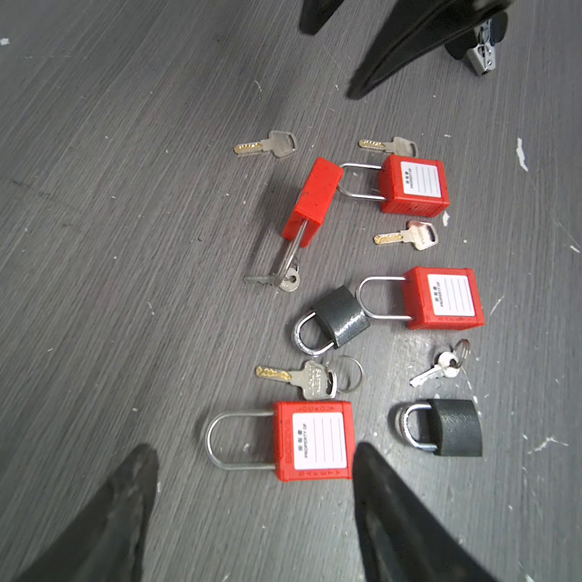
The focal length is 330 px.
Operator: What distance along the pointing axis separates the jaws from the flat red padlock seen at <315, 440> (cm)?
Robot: 6.5 cm
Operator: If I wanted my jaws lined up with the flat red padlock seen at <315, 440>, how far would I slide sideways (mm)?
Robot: 38 mm to the right
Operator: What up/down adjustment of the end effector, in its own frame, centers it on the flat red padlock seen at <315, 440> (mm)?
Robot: 73 mm down
